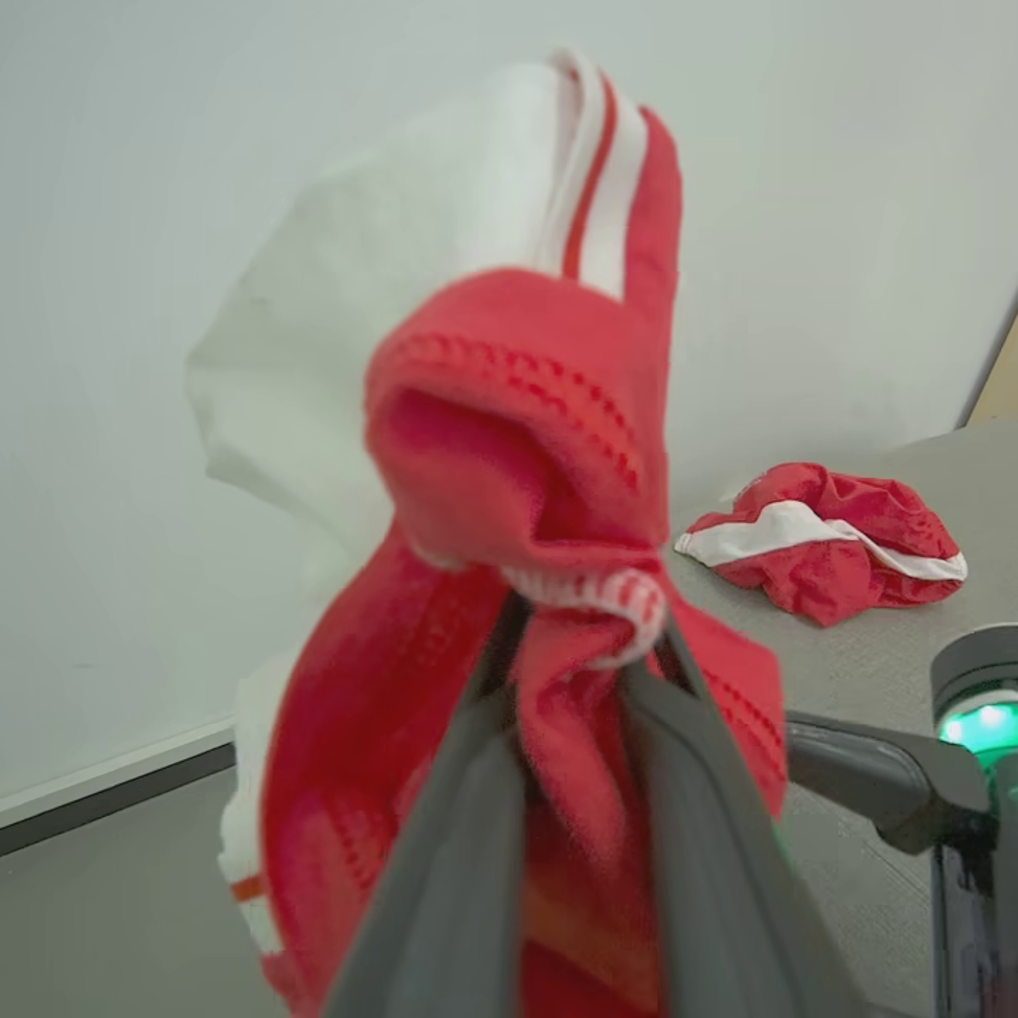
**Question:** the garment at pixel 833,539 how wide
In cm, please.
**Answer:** About 11.9 cm across.

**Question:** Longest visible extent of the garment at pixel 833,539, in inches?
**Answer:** Looks like 7.3 in.

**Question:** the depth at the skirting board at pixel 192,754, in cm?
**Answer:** Depth: 72.1 cm.

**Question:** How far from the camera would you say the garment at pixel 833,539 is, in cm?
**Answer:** 54.0 cm from the camera.

